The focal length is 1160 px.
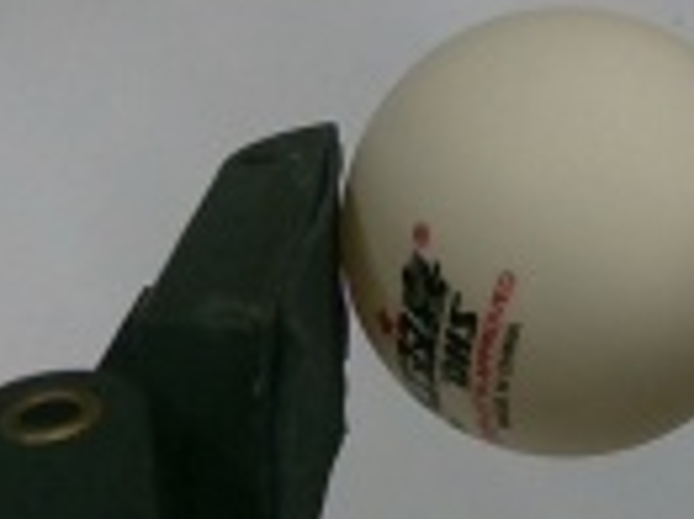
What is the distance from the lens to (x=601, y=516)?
0.257 meters

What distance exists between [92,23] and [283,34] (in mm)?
47

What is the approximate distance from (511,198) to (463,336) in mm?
11

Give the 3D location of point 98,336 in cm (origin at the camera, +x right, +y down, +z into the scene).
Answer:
(-5.3, 1.6, 25.7)

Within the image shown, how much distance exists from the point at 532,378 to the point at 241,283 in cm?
2.4

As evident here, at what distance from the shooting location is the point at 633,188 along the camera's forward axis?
0.269 ft

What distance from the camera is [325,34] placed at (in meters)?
0.296

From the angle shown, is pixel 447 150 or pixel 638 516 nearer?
pixel 447 150

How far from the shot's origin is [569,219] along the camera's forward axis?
0.268ft

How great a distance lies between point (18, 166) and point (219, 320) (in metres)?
0.210

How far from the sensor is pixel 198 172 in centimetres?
27.5

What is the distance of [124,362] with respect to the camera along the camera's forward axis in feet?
0.245

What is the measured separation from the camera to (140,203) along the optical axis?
0.887 ft

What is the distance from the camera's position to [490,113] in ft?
0.280

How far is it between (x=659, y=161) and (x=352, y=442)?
0.180 m

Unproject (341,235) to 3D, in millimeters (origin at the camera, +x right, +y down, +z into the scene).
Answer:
(0, -2, 96)

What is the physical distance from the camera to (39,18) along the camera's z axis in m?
0.285

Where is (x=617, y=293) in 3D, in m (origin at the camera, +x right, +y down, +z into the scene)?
(0.020, 0.002, 0.082)

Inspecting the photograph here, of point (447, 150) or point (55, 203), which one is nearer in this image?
point (447, 150)

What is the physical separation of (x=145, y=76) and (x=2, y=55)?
0.109ft
